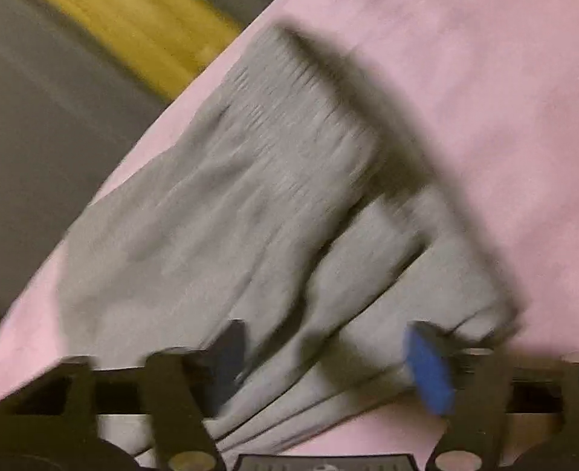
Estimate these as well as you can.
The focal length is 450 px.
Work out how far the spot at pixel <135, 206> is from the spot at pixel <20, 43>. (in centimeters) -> Around 108.7 cm
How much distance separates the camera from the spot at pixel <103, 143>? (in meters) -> Around 1.296 m
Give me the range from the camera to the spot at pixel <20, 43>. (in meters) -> Around 1.050 m
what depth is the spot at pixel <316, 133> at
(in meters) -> Around 0.214 m
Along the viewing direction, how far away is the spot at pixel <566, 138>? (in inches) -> Around 6.8 in
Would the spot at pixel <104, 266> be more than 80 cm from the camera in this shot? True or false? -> False
